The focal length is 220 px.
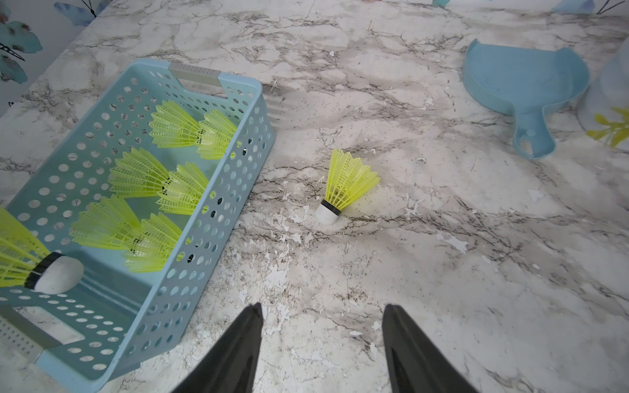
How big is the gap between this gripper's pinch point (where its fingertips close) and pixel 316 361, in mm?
160

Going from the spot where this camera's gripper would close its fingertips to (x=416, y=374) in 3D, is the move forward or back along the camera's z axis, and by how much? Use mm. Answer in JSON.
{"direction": "back", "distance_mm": 24}

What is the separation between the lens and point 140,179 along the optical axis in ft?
0.888

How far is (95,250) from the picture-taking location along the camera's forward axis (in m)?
0.287

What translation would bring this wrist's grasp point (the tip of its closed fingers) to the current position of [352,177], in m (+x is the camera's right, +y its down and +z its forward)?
(0.038, -0.069, 0.140)

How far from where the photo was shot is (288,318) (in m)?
0.235

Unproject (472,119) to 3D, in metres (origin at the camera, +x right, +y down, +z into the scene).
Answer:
(0.211, -0.095, 0.297)

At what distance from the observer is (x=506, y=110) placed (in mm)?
282

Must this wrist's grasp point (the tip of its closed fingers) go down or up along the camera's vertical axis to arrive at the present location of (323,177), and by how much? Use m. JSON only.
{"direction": "up", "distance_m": 0.073}

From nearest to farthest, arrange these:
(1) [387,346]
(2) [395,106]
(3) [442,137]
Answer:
(1) [387,346], (3) [442,137], (2) [395,106]

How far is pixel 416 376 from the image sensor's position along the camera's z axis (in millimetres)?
71

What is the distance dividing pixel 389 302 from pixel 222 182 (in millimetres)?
206

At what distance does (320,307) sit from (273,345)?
0.060m

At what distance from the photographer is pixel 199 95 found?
0.305 metres

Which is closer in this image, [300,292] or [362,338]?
[362,338]

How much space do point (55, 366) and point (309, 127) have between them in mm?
320

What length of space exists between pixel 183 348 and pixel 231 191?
0.164 metres

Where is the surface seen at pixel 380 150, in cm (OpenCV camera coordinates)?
(8.7, -5.6, 29.6)

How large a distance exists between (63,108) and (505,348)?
2.388 feet

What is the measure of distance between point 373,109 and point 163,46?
0.436 m

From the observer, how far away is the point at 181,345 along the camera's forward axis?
236 mm

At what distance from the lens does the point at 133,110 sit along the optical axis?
303 millimetres

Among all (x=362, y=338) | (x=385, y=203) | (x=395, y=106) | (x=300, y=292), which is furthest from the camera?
(x=395, y=106)

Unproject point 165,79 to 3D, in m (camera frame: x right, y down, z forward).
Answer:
(-0.204, -0.147, 0.298)

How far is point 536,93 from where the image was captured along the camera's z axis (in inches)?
11.52

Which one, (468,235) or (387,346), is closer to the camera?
(387,346)

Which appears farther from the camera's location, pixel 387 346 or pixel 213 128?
pixel 213 128
